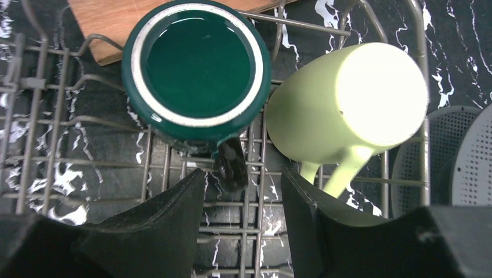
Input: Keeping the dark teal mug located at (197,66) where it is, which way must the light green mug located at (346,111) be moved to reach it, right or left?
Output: Left
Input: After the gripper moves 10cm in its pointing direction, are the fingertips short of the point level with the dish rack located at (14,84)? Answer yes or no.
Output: No
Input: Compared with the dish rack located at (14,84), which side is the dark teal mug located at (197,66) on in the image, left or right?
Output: Right
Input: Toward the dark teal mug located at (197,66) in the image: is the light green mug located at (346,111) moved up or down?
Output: Up
